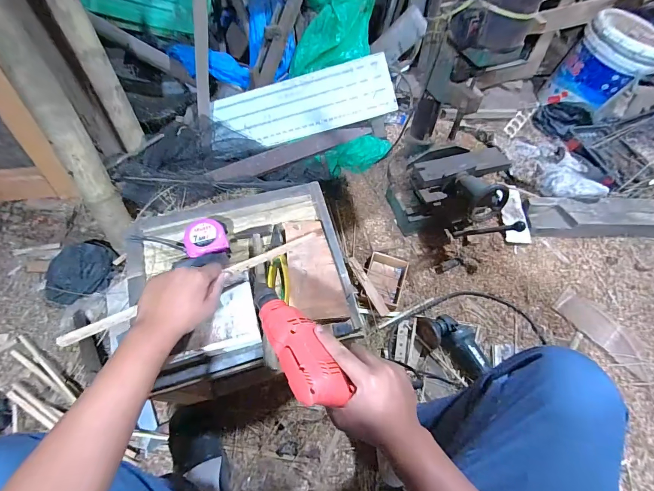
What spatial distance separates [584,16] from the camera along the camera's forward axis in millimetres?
1300

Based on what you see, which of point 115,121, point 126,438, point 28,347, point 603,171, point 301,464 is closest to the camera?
point 126,438

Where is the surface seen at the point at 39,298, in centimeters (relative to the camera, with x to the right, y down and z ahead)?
(-84.6, 15.7, 97.1)

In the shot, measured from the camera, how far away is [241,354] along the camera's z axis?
1.854ft

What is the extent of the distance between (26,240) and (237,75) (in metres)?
0.93

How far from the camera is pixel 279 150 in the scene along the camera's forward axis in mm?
1149

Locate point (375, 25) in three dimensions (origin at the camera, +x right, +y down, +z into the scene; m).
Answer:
(0.230, -1.038, 1.556)

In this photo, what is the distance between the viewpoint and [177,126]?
3.740ft

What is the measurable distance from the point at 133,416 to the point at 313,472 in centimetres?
57.3

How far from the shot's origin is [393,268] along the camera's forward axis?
1045 mm

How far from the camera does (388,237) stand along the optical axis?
107.6 cm

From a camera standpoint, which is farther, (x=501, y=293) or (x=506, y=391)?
(x=501, y=293)

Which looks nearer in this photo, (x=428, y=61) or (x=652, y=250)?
(x=428, y=61)

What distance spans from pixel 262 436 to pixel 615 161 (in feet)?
5.12

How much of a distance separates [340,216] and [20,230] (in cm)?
110.4

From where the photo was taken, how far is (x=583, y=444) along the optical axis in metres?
0.39

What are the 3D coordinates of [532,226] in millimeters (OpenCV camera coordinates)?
(699, -65, 1118)

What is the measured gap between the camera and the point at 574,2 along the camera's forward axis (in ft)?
4.04

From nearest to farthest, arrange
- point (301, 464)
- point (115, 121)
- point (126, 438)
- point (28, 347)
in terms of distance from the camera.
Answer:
point (126, 438) → point (301, 464) → point (28, 347) → point (115, 121)

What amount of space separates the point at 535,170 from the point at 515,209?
0.581ft

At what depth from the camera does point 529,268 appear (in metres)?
1.06

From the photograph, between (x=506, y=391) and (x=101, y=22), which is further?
(x=101, y=22)

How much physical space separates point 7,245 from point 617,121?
2422mm
